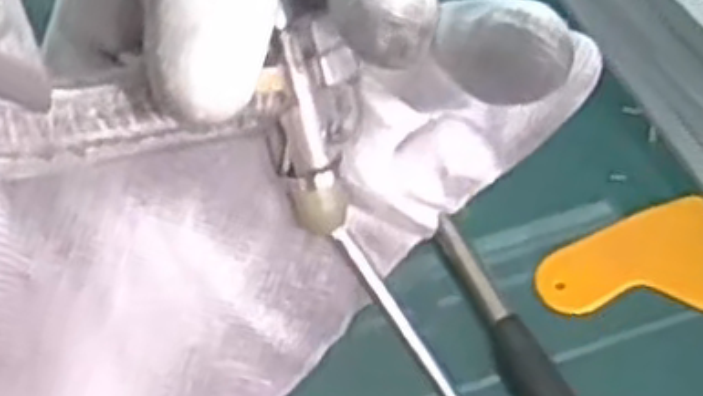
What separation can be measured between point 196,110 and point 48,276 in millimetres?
45

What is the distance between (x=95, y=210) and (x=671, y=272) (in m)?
0.45

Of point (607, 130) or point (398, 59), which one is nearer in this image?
point (398, 59)

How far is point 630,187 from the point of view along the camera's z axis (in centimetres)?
66.8

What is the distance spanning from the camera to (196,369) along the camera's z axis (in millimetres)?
231

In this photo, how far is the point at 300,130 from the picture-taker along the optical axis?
0.22 metres

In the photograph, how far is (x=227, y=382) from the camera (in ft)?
0.77

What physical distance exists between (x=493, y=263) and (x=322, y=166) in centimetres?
47.9

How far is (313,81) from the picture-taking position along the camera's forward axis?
8.43 inches

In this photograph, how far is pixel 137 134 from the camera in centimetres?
19.6

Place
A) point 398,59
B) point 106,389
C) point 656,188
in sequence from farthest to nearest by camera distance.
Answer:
point 656,188
point 106,389
point 398,59

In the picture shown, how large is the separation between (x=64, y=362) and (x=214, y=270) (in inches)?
1.22

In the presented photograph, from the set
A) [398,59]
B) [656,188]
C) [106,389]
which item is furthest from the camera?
[656,188]

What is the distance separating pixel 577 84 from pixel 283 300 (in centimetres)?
7.0

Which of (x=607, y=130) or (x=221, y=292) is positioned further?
(x=607, y=130)

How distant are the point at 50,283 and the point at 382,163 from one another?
66 millimetres

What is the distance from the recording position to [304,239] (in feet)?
0.75

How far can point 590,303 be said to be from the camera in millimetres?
603

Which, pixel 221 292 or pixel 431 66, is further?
pixel 221 292

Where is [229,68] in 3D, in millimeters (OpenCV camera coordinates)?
(-19, -20, 187)

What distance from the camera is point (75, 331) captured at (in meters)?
0.21

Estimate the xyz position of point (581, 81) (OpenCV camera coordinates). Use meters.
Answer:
(0.043, -0.022, 0.221)

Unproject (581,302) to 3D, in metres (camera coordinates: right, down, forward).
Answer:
(0.118, 0.053, 0.604)
